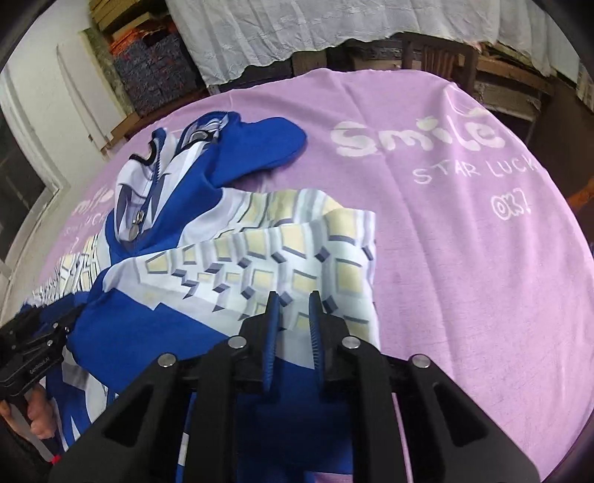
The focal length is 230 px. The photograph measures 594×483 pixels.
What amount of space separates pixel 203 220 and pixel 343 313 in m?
0.129

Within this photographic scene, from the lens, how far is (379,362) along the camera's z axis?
0.212 feet

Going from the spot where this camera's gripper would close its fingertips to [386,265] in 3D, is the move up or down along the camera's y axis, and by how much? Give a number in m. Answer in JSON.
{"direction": "up", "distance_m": 0.022}

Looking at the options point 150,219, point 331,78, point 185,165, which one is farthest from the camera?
point 331,78

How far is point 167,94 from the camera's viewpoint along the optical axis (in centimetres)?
97.7

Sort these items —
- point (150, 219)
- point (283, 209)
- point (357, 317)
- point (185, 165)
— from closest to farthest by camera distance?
point (357, 317)
point (283, 209)
point (150, 219)
point (185, 165)

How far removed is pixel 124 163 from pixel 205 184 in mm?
413

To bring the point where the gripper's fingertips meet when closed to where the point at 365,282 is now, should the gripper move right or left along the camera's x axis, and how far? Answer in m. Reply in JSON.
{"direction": "right", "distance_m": 0.036}

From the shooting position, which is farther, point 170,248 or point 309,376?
point 170,248

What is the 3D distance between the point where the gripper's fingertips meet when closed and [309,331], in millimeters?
24

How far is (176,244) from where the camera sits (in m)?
0.163

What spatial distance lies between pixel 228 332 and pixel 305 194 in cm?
9.7

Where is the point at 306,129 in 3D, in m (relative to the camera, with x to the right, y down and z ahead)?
(0.015, -0.136, 0.251)

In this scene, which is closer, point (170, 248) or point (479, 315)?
point (479, 315)

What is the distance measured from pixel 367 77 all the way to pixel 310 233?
16.31 inches

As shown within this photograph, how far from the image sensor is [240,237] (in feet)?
0.473

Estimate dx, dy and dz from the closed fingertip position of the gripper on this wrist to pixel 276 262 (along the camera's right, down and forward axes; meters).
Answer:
(-0.012, -0.025, 0.003)

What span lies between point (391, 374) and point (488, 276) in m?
0.106

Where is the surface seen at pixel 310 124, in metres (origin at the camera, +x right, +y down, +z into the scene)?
(0.021, -0.148, 0.257)

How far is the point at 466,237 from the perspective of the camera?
0.129 meters

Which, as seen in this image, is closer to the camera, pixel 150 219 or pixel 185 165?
pixel 150 219

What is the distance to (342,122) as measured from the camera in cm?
24.7

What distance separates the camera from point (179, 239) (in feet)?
0.542

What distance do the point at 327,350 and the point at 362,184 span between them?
0.141 metres

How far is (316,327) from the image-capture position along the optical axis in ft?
0.295

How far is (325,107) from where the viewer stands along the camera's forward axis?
284 mm

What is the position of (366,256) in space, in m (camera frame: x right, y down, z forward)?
(0.040, 0.008, 0.121)
